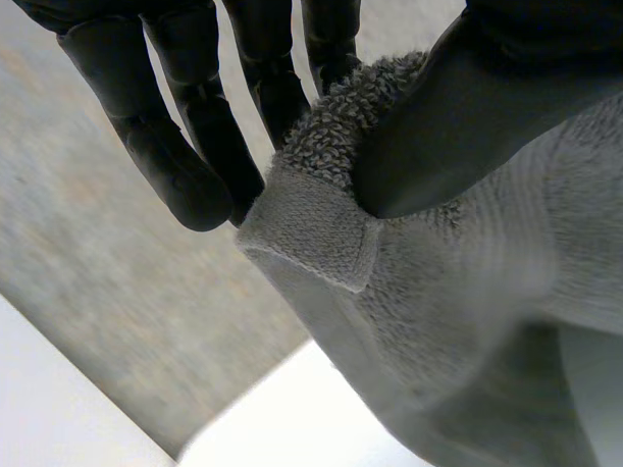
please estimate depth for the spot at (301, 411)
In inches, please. around 21.4 inches
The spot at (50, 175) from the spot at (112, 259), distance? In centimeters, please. around 14.5 centimeters
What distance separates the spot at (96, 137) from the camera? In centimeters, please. around 57.4 centimeters
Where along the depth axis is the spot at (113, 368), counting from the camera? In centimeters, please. around 62.1 centimeters
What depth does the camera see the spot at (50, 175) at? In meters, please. around 0.565 meters
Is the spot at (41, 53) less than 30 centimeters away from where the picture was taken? no
